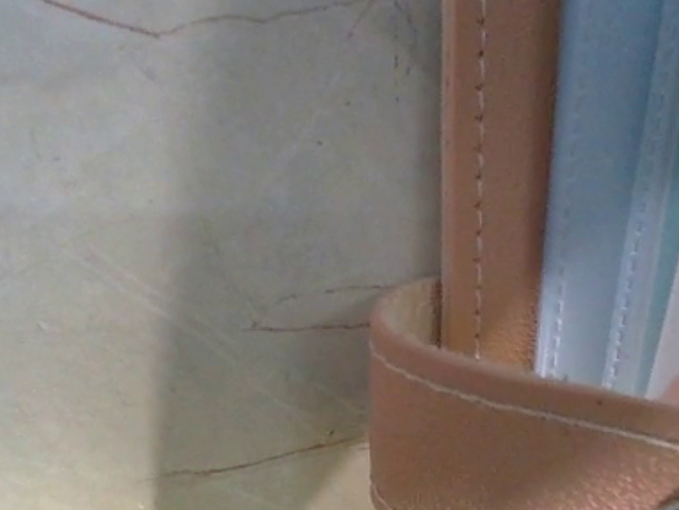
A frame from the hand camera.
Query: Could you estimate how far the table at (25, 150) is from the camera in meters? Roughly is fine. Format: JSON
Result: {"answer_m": 0.07}
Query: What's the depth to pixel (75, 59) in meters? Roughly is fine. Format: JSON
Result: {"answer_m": 0.07}
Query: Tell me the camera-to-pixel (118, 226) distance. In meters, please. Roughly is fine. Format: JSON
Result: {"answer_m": 0.07}
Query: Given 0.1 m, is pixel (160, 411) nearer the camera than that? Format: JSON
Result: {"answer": true}
